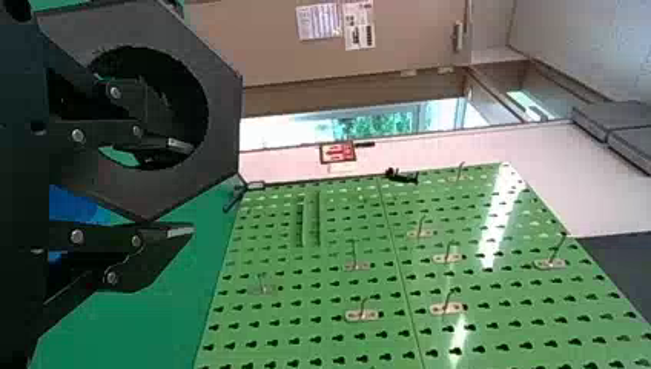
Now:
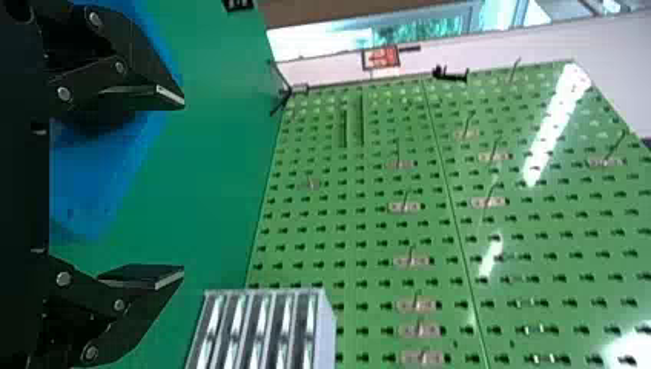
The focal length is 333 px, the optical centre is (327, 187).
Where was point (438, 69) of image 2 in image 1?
[390, 171]
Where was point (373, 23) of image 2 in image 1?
[333, 115]
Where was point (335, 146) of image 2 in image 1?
[291, 246]
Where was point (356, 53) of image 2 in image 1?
[315, 146]
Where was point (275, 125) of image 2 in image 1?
[229, 222]
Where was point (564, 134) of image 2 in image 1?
[510, 234]
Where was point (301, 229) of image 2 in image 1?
[250, 344]
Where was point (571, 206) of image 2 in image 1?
[527, 312]
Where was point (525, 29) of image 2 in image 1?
[466, 131]
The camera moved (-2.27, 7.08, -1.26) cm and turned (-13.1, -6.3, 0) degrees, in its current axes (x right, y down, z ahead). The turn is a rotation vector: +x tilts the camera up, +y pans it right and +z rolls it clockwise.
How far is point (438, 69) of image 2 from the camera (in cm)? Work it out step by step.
Same point in image 1: (390, 171)
Lens distortion: small
With the camera's turn undone = (390, 171) rotated by (13.1, 6.3, 0) degrees = (432, 91)
Parallax in y = 91 - 69 = 22 px
Pixels from centre = 91 - 187 = -96 px
Depth = (focal length * move down - pixels from centre * move ahead) / parallax = (333 * 7.08 - (-96) * (-1.26)) / 22 = (2357.64 - 120.96) / 22 = 2236.68 / 22 = 101.7 cm
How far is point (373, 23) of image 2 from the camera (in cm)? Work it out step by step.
Same point in image 1: (333, 115)
Lens distortion: small
With the camera's turn undone = (333, 115) rotated by (13.1, 6.3, 0) degrees = (372, 28)
Parallax in y = 28 - 23 = 5 px, too small to triangulate
Depth by eye ~ 318.2 cm
